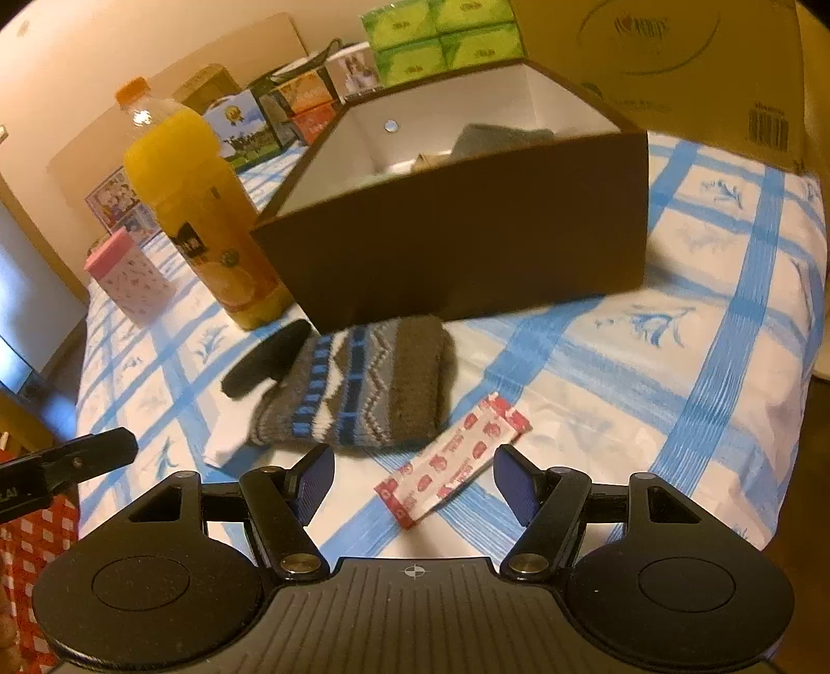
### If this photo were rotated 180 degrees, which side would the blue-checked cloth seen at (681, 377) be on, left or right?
Left

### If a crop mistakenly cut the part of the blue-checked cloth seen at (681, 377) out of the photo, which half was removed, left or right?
Right

